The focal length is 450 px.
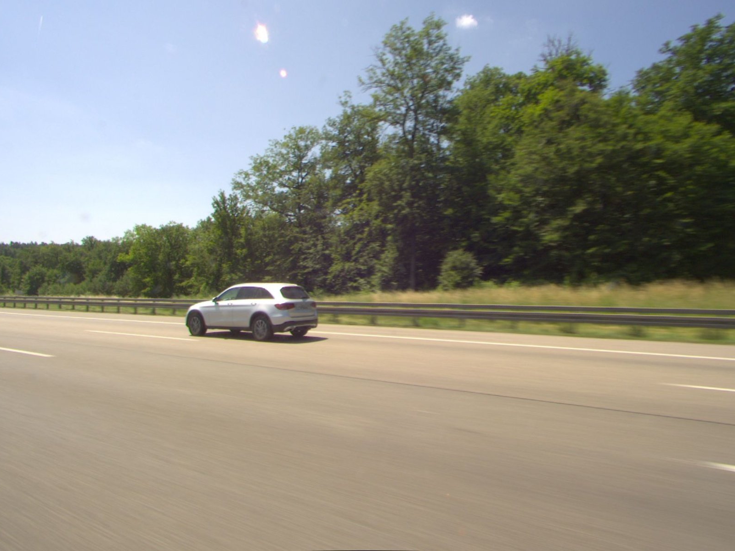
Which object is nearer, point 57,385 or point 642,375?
point 57,385

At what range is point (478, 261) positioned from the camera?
124 feet

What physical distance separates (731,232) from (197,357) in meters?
33.2

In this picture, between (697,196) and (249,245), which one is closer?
(697,196)

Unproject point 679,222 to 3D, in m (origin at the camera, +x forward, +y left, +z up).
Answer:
(29.19, -20.01, 3.25)

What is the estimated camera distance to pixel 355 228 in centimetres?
5286

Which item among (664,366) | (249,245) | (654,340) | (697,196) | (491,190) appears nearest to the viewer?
(664,366)

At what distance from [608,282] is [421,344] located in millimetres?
21240

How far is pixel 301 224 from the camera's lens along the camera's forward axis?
2433 inches

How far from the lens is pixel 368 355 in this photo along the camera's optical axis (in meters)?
10.5

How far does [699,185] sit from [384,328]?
86.3 feet

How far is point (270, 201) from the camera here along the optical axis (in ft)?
205

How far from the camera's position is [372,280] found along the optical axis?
151 ft

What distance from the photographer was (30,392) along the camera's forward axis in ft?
21.6

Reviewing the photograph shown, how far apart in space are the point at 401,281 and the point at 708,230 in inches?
912

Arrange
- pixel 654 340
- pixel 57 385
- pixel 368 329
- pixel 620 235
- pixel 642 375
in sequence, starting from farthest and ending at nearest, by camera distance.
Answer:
1. pixel 620 235
2. pixel 368 329
3. pixel 654 340
4. pixel 642 375
5. pixel 57 385

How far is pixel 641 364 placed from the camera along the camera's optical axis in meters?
9.31

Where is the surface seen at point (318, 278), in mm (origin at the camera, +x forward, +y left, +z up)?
(61983, 6750, -382)

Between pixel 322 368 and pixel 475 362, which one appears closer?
pixel 322 368

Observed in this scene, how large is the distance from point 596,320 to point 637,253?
1718cm

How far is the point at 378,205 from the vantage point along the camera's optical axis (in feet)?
137

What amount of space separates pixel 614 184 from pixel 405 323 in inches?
732

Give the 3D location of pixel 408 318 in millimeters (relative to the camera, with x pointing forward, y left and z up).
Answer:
(18879, -1716, -1726)
